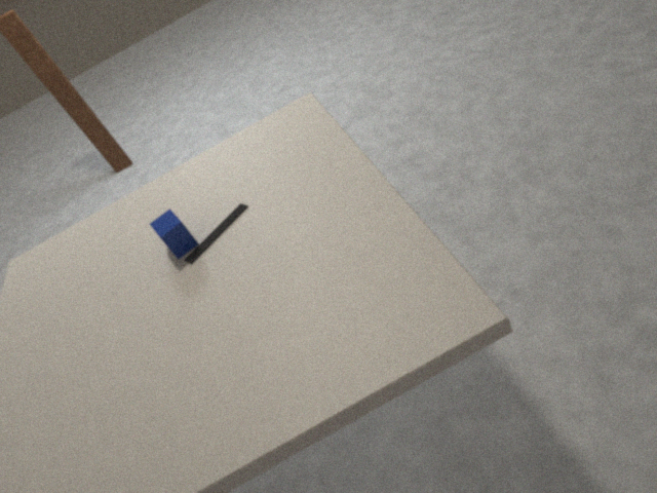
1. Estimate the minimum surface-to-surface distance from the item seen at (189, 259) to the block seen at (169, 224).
approx. 0.6 centimetres
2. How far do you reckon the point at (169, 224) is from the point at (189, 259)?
approx. 7.1 centimetres
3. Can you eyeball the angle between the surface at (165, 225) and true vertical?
approx. 89 degrees
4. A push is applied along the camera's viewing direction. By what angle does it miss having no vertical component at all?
approx. 39 degrees
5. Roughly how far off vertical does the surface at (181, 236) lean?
approx. 0 degrees
